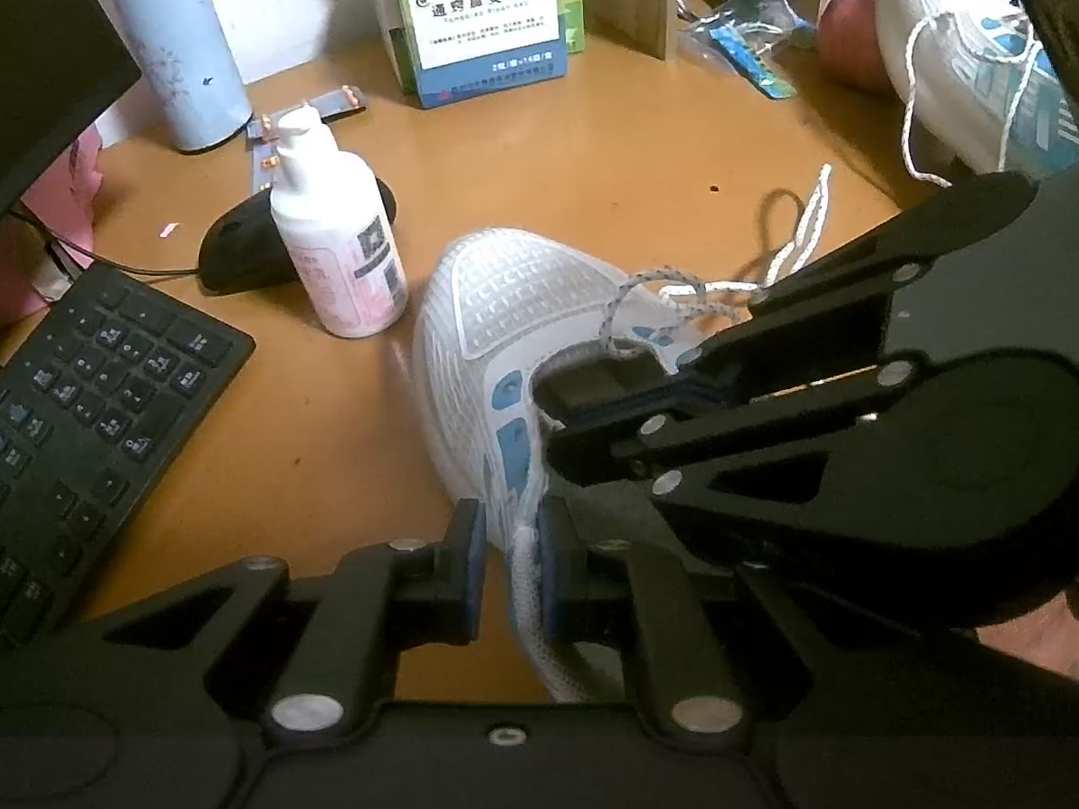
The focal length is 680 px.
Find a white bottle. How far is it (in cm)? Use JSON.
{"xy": [329, 216], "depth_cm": 25.3}
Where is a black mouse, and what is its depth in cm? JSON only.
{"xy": [243, 253], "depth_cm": 32.6}
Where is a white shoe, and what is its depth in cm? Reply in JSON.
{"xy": [958, 41], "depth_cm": 27.6}
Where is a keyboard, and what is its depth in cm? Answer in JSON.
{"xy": [78, 424], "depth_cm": 26.7}
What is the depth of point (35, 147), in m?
0.233
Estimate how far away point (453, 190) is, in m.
0.366
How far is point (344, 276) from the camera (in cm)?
27.5
